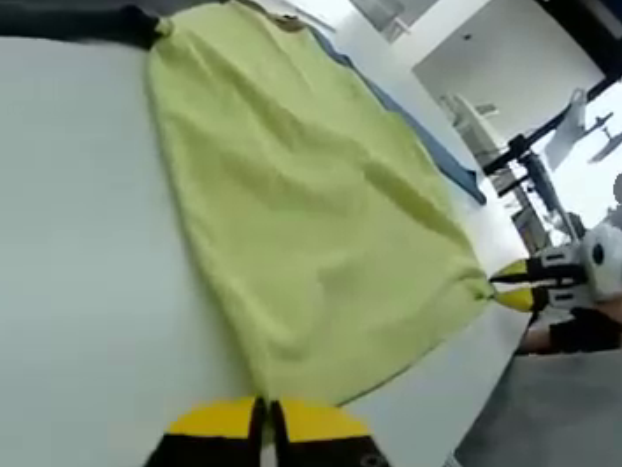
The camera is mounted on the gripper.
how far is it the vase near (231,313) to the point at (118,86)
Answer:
Not in frame
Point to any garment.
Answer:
(301,209)
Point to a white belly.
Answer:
No white belly in view
